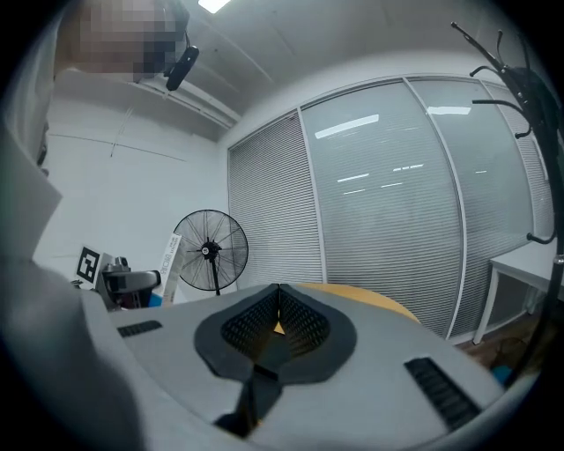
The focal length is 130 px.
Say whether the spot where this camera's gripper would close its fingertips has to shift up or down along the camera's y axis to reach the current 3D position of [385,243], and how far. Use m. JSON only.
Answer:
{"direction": "down", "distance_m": 0.105}

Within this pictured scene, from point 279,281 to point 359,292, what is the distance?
2.445ft

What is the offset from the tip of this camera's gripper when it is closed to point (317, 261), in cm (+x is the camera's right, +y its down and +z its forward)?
(29.4, 27.5, 93.8)

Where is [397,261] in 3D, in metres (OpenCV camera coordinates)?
(0.804, 0.282, 0.744)

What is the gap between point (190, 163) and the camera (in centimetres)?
142.3

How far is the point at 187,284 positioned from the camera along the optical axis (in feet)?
4.061

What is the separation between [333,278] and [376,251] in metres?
0.389

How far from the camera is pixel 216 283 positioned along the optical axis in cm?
116.1

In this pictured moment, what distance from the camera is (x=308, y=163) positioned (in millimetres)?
1079

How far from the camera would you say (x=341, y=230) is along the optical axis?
95.2 centimetres

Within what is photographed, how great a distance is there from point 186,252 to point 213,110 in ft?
5.662

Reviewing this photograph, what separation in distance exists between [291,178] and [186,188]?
4.073 ft

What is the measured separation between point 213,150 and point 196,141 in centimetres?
27.3

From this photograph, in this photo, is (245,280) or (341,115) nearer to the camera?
(341,115)

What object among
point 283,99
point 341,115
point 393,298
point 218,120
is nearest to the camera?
point 393,298

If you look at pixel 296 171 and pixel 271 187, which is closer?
pixel 296 171

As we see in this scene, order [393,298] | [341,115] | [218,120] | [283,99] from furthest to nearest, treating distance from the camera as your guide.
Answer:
[218,120], [283,99], [341,115], [393,298]

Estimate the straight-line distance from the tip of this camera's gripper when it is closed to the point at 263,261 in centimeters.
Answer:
127.5

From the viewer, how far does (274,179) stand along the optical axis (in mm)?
1261

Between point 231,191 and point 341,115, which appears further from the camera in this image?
point 231,191

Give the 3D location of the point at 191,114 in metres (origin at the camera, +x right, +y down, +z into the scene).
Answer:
(-1.356, -1.601, 1.427)

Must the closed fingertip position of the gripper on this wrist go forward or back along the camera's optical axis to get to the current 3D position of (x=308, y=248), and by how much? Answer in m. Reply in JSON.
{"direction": "forward", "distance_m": 0.978}

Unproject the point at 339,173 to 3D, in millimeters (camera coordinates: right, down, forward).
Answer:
(444, -368, 956)

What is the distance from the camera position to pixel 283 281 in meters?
1.197

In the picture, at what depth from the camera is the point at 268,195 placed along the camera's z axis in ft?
4.243

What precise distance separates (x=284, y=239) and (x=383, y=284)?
35.09 inches

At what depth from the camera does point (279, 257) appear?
122.2 cm
